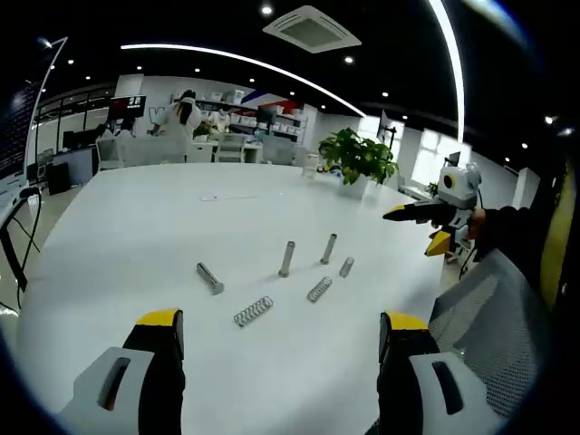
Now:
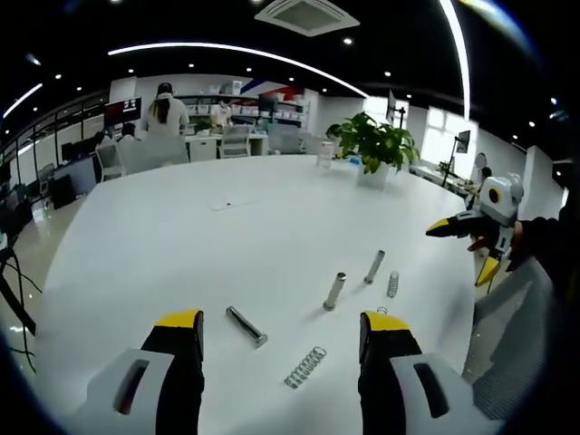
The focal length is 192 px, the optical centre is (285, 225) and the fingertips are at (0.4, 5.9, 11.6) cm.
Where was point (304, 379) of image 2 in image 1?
[250, 321]
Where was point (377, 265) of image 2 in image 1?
[331, 246]
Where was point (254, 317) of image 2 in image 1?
[216, 272]
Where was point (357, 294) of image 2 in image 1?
[311, 269]
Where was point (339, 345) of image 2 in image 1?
[287, 302]
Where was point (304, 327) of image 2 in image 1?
[259, 285]
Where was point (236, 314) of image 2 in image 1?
[203, 267]
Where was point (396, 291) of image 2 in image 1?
[348, 272]
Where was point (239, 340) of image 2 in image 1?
[202, 286]
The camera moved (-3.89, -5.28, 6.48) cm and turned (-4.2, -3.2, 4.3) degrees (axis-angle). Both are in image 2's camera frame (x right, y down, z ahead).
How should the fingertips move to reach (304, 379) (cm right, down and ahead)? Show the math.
In image 1: (250, 321)
Lens distortion: too large to triangulate
Estimated depth: about 14.5 cm
Right of the camera: about 1.9 cm
Down from the camera: about 15.3 cm
From the fingertips = (right, down, depth) - fingertips = (1.9, 15.3, 14.5) - (0.4, 5.9, 11.6) = (1.5, 9.4, 2.9) cm
Is that point where the fingertips would close? no
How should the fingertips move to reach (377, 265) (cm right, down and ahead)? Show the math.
In image 1: (331, 246)
Lens distortion: too large to triangulate
Estimated depth: about 25.6 cm
Right of the camera: about 13.5 cm
Down from the camera: about 5.9 cm
From the fingertips = (right, down, depth) - fingertips = (13.5, 5.9, 25.6) - (0.4, 5.9, 11.6) = (13.1, 0.0, 14.0) cm
Is that point where the fingertips would close? no
